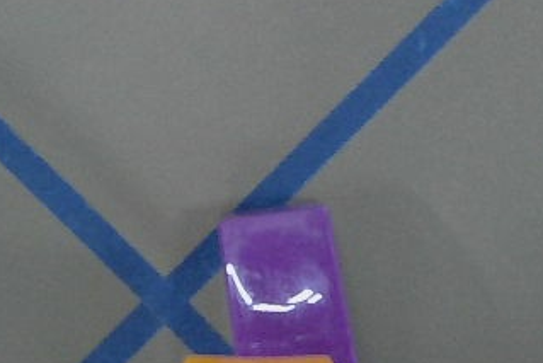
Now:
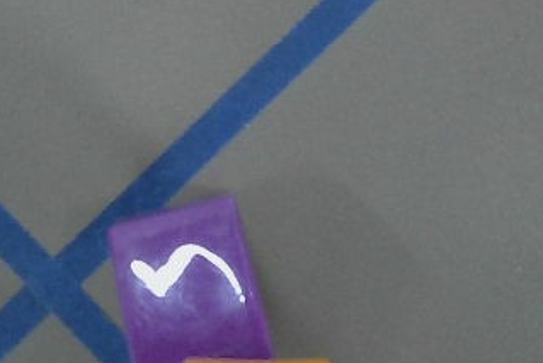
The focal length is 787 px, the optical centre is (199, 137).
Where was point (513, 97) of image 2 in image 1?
out of view
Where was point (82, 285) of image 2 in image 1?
[190, 301]
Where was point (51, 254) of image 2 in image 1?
[163, 275]
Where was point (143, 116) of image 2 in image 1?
[239, 155]
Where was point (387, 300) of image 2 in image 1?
[455, 310]
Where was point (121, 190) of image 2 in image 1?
[222, 218]
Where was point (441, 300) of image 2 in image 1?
[503, 309]
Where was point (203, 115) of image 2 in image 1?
[291, 152]
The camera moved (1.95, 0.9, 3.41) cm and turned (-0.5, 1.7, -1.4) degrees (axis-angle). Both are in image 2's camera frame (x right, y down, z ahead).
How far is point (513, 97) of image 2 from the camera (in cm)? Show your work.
In image 1: out of view, so can't triangulate
Depth by eye ≈ 20.3 cm
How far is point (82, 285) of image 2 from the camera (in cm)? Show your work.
In image 1: (190, 301)
Lens distortion: small
With the camera's turn undone = (190, 301) rotated by (0.5, -1.7, 1.4) degrees = (163, 293)
Shift in x = 163 − 82 = 81 px
Pixels from centre = 163 − 199 = -36 px
Depth = (focal length × move right − pixels from centre × move ahead) ÷ shift = (787 × 1.95 − (-36) × 3.41) ÷ 81 = (1534.65 − (-122.76)) ÷ 81 = 1657.41 ÷ 81 = 20.5 cm
